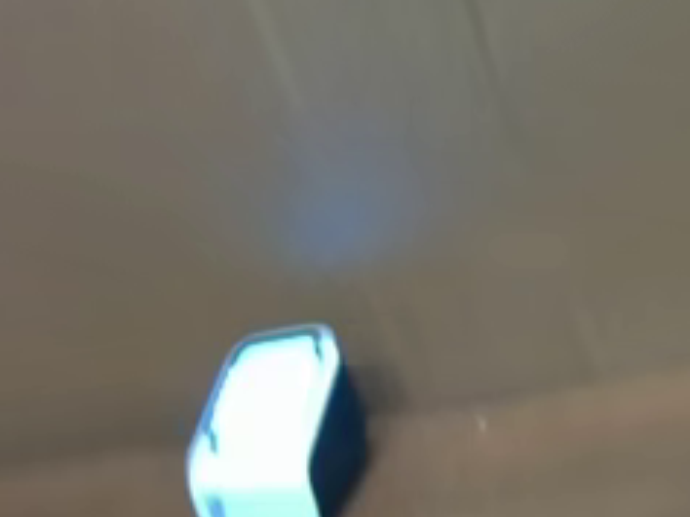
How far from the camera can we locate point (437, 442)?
0.67 meters

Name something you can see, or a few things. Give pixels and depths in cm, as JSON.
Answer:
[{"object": "scanner", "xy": [276, 445], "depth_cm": 62.0}]

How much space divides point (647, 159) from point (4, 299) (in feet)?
1.78

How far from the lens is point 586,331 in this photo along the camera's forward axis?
0.65m

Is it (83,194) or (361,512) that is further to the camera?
(83,194)

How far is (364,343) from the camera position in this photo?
0.72m

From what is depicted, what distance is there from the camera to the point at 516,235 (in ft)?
2.08

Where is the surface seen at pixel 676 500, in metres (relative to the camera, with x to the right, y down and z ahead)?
(0.186, 0.136, 0.508)

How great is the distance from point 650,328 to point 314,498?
0.813 ft

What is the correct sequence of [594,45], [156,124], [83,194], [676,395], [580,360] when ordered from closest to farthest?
[594,45], [676,395], [580,360], [156,124], [83,194]

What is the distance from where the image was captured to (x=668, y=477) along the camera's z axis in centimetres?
52.9

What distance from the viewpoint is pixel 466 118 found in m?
0.61

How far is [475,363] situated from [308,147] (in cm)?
19.6

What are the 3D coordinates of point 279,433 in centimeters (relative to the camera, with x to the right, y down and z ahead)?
(-3.8, 11.2, 62.6)

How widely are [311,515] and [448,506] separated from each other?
0.278 feet

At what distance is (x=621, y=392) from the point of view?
0.63m

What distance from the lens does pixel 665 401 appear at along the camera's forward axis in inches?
23.60
